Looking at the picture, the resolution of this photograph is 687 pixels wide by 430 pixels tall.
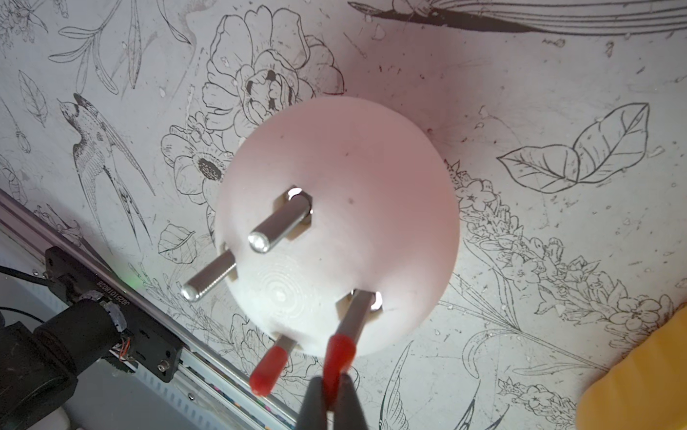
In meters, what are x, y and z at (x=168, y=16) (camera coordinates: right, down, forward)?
(-0.124, -0.131, 0.225)

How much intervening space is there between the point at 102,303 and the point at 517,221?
415 mm

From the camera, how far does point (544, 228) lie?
197 millimetres

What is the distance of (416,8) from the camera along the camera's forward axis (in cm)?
17.7

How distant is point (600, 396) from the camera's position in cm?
20.4

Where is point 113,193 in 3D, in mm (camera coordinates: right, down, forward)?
(-226, -20, 311)

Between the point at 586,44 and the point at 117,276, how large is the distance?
1.468ft

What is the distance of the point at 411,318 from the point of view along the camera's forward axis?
12.8 centimetres

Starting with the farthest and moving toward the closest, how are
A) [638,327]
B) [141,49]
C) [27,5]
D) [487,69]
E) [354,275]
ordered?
1. [27,5]
2. [141,49]
3. [638,327]
4. [487,69]
5. [354,275]

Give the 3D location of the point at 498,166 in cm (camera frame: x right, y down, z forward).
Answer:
(8.8, -2.6, 19.3)

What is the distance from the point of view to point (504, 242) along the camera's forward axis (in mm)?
207

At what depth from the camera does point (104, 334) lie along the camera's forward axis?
34.9 cm

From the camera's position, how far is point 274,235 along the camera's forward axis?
0.099 m

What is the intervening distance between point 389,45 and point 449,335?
0.615 feet

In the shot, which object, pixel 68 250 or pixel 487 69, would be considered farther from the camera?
pixel 68 250

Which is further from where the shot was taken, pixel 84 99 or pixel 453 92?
pixel 84 99

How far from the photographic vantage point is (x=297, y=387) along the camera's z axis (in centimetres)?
32.4

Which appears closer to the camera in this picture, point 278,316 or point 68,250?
point 278,316

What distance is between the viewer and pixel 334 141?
120mm

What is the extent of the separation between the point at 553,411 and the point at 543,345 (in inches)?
2.07

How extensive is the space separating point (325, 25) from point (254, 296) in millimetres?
153

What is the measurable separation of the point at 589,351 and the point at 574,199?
0.314 feet

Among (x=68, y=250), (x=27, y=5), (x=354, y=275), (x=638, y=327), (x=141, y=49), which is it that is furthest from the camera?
(x=68, y=250)
